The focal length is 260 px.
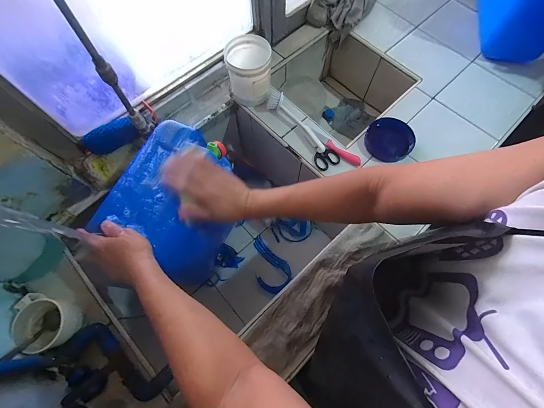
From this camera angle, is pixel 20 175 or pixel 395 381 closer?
pixel 395 381

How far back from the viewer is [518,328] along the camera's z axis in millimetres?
167

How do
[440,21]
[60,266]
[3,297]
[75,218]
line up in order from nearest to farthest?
[3,297] → [60,266] → [75,218] → [440,21]

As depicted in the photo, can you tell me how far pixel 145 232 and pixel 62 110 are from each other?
329 mm

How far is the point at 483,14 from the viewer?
0.838m

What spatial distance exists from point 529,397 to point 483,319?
0.054 m

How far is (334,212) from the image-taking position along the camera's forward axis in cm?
44.4

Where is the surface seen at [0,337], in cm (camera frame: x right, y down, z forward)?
(-46.9, 23.2, 44.5)

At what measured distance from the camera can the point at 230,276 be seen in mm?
849

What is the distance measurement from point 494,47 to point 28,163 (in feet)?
4.602

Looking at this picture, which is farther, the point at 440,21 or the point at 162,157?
the point at 440,21

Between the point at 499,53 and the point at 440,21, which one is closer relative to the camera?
the point at 440,21

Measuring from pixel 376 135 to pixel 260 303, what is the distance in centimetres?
59.3

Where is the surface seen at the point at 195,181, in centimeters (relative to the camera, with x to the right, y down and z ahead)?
(-14.5, -4.1, 49.1)

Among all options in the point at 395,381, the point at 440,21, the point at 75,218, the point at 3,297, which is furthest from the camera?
the point at 440,21

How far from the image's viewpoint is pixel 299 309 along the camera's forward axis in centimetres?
52.4

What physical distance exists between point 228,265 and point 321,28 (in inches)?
32.24

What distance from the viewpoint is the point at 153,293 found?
0.367 meters

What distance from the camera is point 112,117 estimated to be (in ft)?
2.054

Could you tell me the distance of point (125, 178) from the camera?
20.41 inches

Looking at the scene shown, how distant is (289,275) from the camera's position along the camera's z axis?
2.727 feet

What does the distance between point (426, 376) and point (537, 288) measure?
3.90 inches

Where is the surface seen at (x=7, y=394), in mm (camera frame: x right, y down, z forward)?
(-389, 280, 376)
